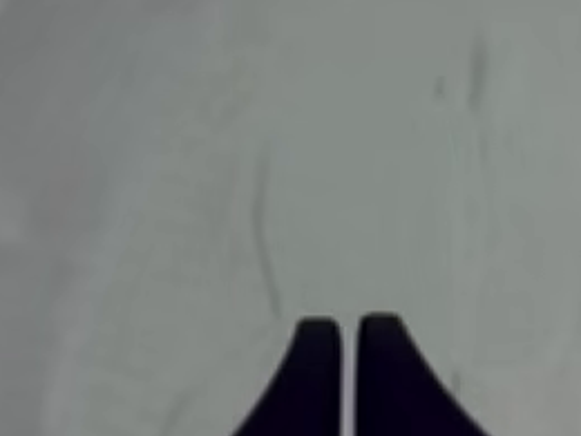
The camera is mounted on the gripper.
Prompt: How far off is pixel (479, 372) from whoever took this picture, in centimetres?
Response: 36

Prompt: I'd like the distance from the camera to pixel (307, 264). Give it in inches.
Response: 15

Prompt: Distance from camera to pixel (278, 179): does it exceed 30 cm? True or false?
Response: true

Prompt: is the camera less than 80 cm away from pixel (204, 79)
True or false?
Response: true

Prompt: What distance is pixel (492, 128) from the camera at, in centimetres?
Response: 47

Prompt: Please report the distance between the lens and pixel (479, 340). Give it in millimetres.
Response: 366

